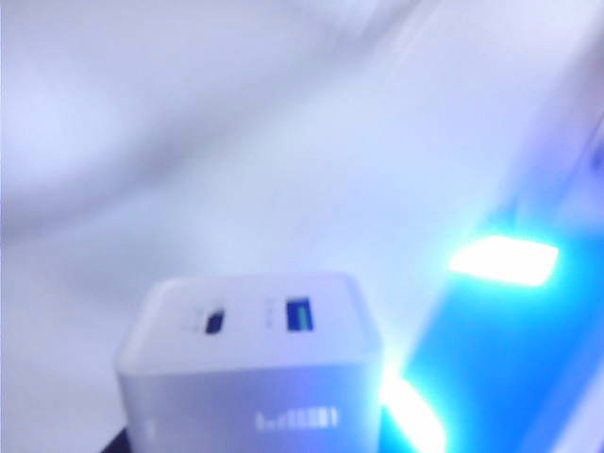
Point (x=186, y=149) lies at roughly 17.3 cm from the camera.
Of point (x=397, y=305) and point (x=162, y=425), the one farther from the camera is point (x=397, y=305).
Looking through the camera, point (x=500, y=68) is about 20.2 cm away.
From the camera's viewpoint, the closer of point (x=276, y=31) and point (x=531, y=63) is point (x=276, y=31).
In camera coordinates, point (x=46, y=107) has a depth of 15.7 cm.
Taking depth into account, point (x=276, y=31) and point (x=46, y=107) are 9.0 cm apart.
